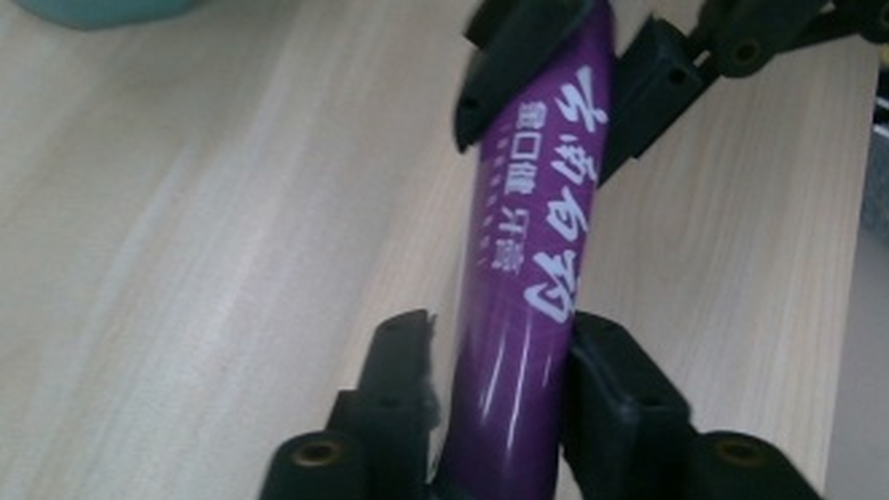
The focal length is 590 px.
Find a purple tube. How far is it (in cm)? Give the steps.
Pixel: (541, 146)
Opposite edges: (469, 247), (578, 263)
Size in the image = √((578 - 469)² + (263 - 247)²) = 110 px
Actual size ≈ 1.9 cm
Depth = focal length · actual size / size in the image = 590 · 1.9 / 110 = 10.2 cm
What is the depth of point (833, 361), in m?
0.206
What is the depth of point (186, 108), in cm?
17.9
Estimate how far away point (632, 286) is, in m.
0.197
